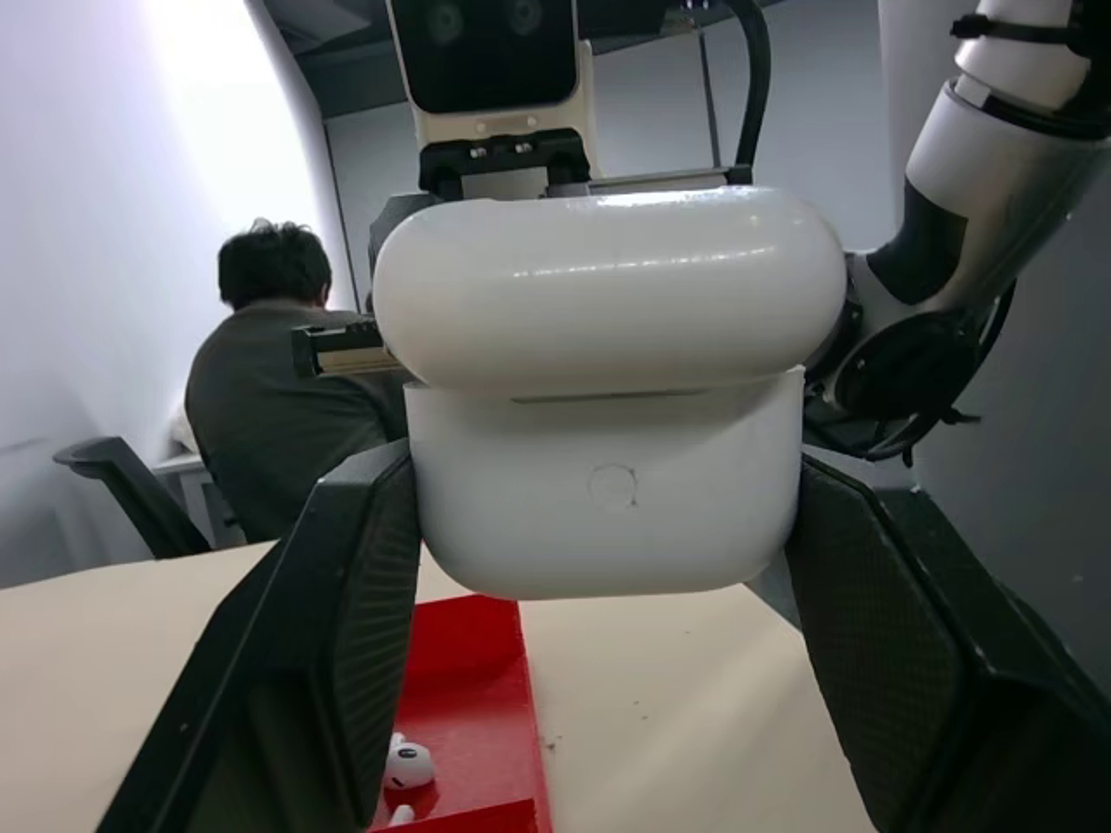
(1) In this image, is the open glossy white plastic case narrower than 8 cm?
Solution: yes
(2) What's the camera depth reading for the open glossy white plastic case? Use cm. Roughly is fine.
Solution: about 8 cm
